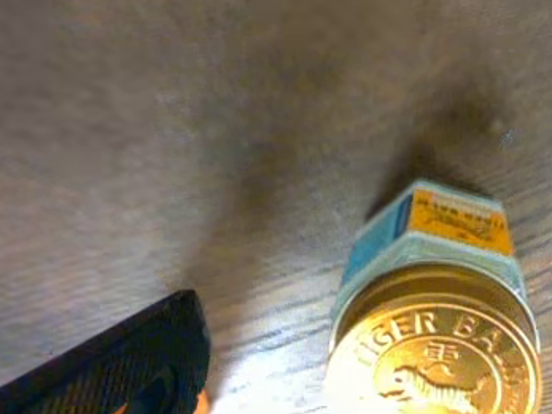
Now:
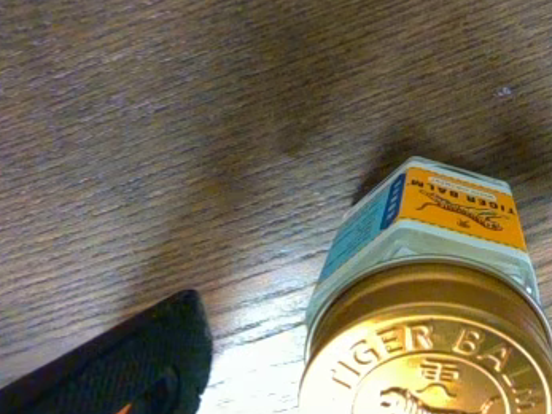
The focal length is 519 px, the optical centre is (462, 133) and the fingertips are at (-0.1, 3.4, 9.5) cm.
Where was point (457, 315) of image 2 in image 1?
[457, 303]
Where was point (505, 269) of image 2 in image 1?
[496, 271]
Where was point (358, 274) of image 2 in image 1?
[374, 276]
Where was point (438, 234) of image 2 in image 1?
[441, 243]
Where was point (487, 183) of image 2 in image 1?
[482, 203]
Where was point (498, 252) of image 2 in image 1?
[490, 257]
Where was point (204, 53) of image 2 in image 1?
[242, 94]
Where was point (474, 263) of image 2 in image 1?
[471, 265]
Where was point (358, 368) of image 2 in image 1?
[377, 349]
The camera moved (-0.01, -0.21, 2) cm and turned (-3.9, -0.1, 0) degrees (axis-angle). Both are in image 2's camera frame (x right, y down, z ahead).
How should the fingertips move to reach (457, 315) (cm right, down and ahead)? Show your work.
Same point in image 1: (457, 303)
Lens distortion: small
Corrected for the turn = (457, 303) rotated by (3.9, 0.1, 0) degrees = (458, 265)
Parallax in y = 265 - 315 = -50 px
Pixels from centre = 265 - 133 = 132 px
Depth = (focal length × move down - pixels from centre × move ahead) / parallax = (519 × (-0.21) - 132 × 2) / (-50) = (-108.99 - 264) / (-50) = -372.99 / (-50) = 7.5 cm
Right of the camera = (x - centre x) × depth / focal length = (457 - 462) × 7.5 / 519 = -0.1 cm
Down from the camera = (y - centre y) × depth / focal length = (315 - 133) × 7.5 / 519 = 2.6 cm
Offset = (right, down, depth) - fingertips = (-0.1, 2.6, 7.5) - (-0.1, 3.4, 9.5) = (0.0, -0.8, -2.0) cm
Is that point where the fingertips would close? maybe
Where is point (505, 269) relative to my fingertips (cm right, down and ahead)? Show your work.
Same point in image 1: (496, 271)
Lens distortion: small
Corrected for the turn = (496, 271) rotated by (3.9, 0.1, 0) degrees = (496, 234)
Parallax in y = 234 - 269 = -35 px
Pixels from centre = 234 - 133 = 101 px
Depth = (focal length × move down - pixels from centre × move ahead) / parallax = (519 × (-0.21) - 101 × 2) / (-35) = (-108.99 - 202) / (-35) = -310.99 / (-35) = 8.9 cm
Right of the camera = (x - centre x) × depth / focal length = (505 - 462) × 8.9 / 519 = 0.7 cm
Down from the camera = (y - centre y) × depth / focal length = (269 - 133) × 8.9 / 519 = 2.3 cm
Offset = (right, down, depth) - fingertips = (0.7, 2.3, 8.9) - (-0.1, 3.4, 9.5) = (0.8, -1.1, -0.6) cm
Is that point where the fingertips would close? maybe
